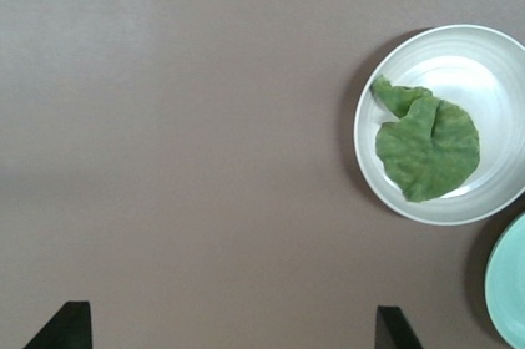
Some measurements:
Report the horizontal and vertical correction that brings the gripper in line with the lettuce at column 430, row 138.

right 17.3 centimeters, up 4.2 centimeters

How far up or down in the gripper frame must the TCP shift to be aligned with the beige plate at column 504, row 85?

up 9.5 centimeters

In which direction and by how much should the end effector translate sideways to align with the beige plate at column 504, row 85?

right 24.7 centimeters

